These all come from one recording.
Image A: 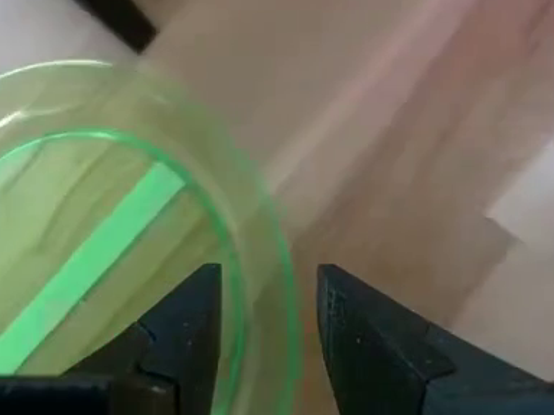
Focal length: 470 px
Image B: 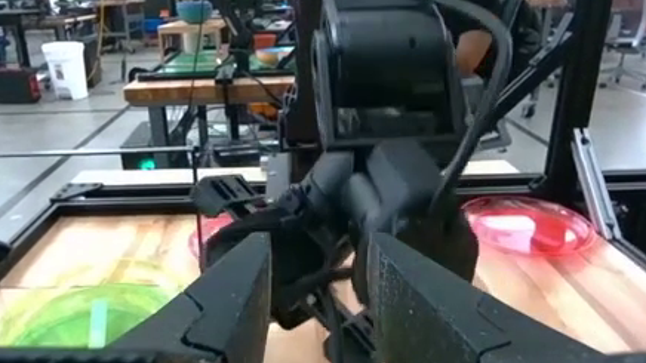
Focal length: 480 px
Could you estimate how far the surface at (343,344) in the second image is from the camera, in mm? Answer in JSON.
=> {"value_mm": 320}
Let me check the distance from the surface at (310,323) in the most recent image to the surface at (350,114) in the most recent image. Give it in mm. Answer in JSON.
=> {"value_mm": 269}
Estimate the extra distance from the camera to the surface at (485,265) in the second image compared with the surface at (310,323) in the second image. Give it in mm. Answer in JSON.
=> {"value_mm": 99}
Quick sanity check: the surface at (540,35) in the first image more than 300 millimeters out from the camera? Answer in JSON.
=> {"value": false}
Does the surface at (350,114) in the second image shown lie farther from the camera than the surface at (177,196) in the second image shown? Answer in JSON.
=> {"value": false}
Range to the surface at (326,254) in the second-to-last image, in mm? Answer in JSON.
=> {"value_mm": 143}
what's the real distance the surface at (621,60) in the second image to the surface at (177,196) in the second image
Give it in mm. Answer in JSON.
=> {"value_mm": 5606}
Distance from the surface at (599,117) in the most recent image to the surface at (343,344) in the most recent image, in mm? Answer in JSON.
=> {"value_mm": 4070}
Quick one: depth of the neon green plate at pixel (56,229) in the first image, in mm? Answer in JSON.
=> {"value_mm": 158}
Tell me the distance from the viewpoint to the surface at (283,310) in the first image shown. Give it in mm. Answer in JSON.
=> {"value_mm": 143}
